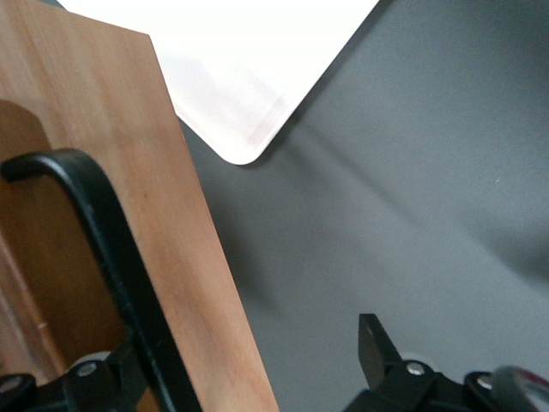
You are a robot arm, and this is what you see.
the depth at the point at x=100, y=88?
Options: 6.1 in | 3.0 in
6.1 in

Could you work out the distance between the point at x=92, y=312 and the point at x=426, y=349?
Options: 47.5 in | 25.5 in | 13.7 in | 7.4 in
13.7 in

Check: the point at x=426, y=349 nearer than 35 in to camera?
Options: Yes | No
Yes

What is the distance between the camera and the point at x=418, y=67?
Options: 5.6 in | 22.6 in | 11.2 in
11.2 in

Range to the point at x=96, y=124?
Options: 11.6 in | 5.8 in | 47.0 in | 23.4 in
5.8 in

